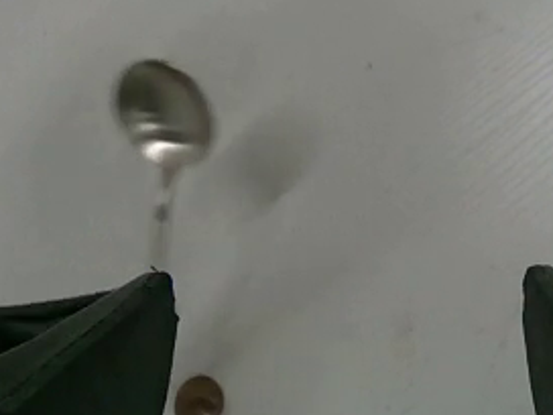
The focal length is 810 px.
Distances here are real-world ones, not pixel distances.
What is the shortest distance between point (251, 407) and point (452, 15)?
23.2 centimetres

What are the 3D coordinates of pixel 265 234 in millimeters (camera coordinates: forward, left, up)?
(438, 5, -15)

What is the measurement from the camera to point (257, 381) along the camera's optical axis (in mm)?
440

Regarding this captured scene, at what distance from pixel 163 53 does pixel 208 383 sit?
0.188m

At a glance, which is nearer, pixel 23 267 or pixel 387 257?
pixel 387 257

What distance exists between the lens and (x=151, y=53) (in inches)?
18.73

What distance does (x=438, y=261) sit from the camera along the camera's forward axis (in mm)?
389

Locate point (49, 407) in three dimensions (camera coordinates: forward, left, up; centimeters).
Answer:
(9.8, 2.6, -2.3)

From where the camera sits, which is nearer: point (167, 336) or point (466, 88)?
point (167, 336)

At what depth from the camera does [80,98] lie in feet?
1.646

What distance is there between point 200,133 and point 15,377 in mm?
263

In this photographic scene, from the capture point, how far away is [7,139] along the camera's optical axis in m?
0.531

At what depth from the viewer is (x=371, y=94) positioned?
0.408m

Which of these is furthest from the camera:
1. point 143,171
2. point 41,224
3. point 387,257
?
point 41,224

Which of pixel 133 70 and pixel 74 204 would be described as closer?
pixel 133 70

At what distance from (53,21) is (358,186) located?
23.0cm

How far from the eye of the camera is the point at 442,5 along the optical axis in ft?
1.275

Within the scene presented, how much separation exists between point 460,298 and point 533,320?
0.830ft

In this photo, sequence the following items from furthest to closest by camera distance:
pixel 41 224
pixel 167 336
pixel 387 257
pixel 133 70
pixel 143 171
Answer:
1. pixel 41 224
2. pixel 143 171
3. pixel 387 257
4. pixel 133 70
5. pixel 167 336

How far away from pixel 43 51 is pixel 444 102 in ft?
0.865

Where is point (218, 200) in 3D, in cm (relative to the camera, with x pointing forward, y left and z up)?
(45.2, 3.1, 0.4)

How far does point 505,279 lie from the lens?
14.69 inches

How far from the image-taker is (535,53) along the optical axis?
36.5 cm
